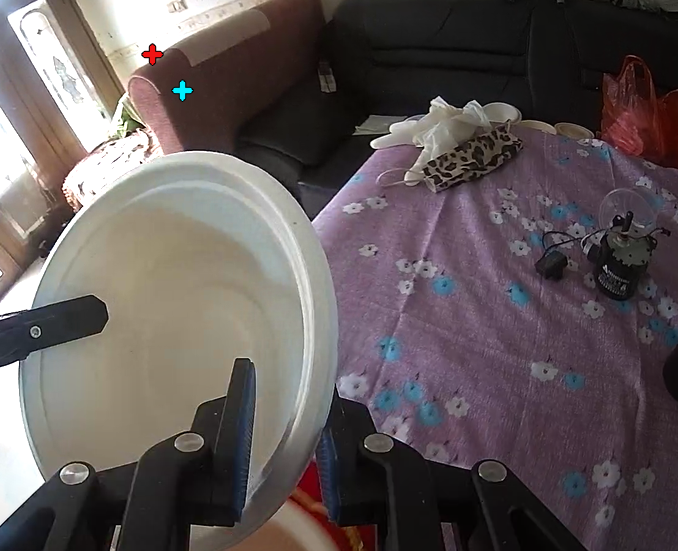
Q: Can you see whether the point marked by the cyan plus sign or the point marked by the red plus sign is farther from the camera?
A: the point marked by the red plus sign
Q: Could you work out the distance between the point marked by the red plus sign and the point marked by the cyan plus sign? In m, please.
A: 1.797 m
